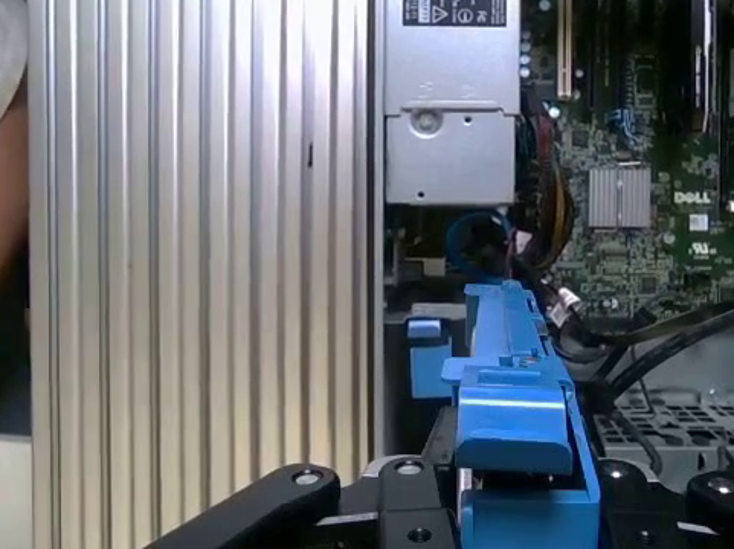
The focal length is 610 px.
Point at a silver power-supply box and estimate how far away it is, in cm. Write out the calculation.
Location: (447, 35)
Endpoints: (385, 37), (519, 37)
Apparent span = 519 - 385 = 134 px
Actual span ≈ 6.4 cm
Depth = focal length · actual span / apparent span = 610 · 6.4 / 134 = 29.1 cm
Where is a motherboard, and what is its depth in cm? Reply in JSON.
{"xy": [727, 174], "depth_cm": 42.2}
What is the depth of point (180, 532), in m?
0.092
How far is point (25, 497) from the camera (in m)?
0.566
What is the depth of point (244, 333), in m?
0.460
